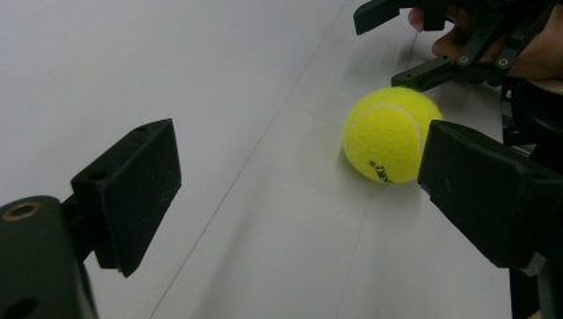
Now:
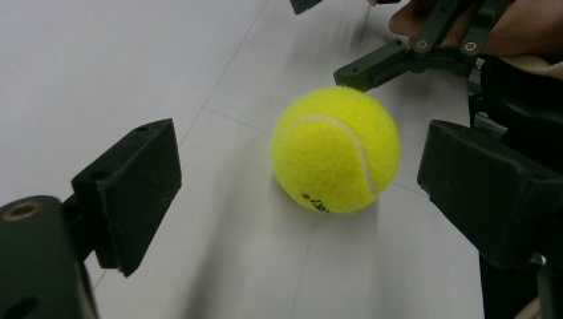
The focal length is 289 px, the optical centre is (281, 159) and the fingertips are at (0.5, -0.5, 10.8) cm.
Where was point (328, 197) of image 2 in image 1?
[390, 164]
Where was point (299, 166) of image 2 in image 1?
[370, 139]
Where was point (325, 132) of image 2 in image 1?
[392, 114]
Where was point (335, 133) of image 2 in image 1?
[400, 116]
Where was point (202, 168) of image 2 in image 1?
[285, 144]
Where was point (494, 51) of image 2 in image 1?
[523, 73]
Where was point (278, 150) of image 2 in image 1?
[352, 129]
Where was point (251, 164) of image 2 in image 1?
[322, 145]
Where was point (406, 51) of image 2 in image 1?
[450, 64]
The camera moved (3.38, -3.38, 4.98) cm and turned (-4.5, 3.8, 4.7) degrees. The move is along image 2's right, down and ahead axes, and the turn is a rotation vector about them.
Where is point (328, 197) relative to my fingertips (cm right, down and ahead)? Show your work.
Match in image 1: (390, 164)
Lens distortion: small
Without the rotation = (390, 164) rotated by (4.5, -3.8, -4.7) degrees = (368, 133)
Shift in y = 133 − 197 = -64 px
Pixels from centre = 133 − 159 = -26 px
Depth = (focal length × move down − pixels from centre × move ahead) ÷ shift = (289 × (-3.38) − (-26) × 4.98) ÷ (-64) = (-976.82 − (-129.48)) ÷ (-64) = -847.34 ÷ (-64) = 13.2 cm
Right of the camera = (x − centre x) × depth ÷ focal length = (328 − 281) × 13.2 ÷ 289 = 2.1 cm
Down from the camera = (y − centre y) × depth ÷ focal length = (197 − 159) × 13.2 ÷ 289 = 1.7 cm
Offset = (right, down, depth) − fingertips = (2.1, 1.7, 13.2) − (0.5, -0.5, 10.8) = (1.6, 2.2, 2.4) cm
Between the fingers? no
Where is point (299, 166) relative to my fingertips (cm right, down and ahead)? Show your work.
Match in image 1: (370, 139)
Lens distortion: small
Without the rotation = (370, 139) rotated by (4.5, -3.8, -4.7) degrees = (347, 110)
Shift in y = 110 − 166 = -56 px
Pixels from centre = 110 − 159 = -49 px
Depth = (focal length × move down − pixels from centre × move ahead) ÷ shift = (289 × (-3.38) − (-49) × 4.98) ÷ (-56) = (-976.82 − (-244.02)) ÷ (-56) = -732.8 ÷ (-56) = 13.1 cm
Right of the camera = (x − centre x) × depth ÷ focal length = (299 − 281) × 13.1 ÷ 289 = 0.8 cm
Down from the camera = (y − centre y) × depth ÷ focal length = (166 − 159) × 13.1 ÷ 289 = 0.3 cm
Offset = (right, down, depth) − fingertips = (0.8, 0.3, 13.1) − (0.5, -0.5, 10.8) = (0.3, 0.8, 2.3) cm
Between the fingers? no
